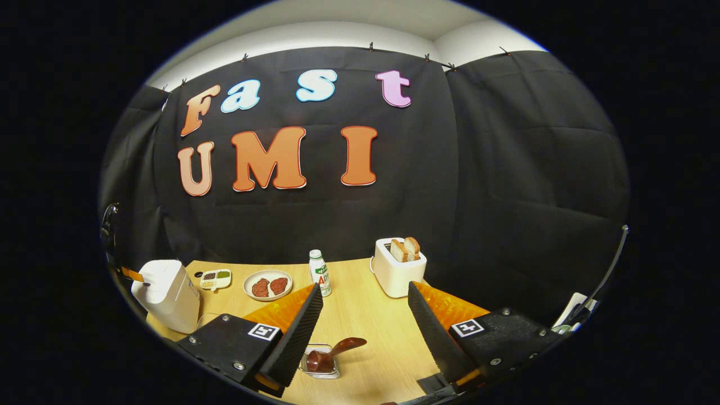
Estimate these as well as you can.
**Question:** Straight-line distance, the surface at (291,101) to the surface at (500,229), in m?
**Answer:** Around 1.154 m.

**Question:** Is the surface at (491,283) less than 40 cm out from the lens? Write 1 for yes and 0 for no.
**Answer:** 0

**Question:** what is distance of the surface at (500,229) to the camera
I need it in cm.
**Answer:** Around 63.7 cm.

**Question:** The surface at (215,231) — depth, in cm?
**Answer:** Around 71.1 cm.

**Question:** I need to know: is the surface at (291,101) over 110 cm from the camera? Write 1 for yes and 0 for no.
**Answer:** 0

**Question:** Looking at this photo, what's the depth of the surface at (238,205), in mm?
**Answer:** Around 710 mm.

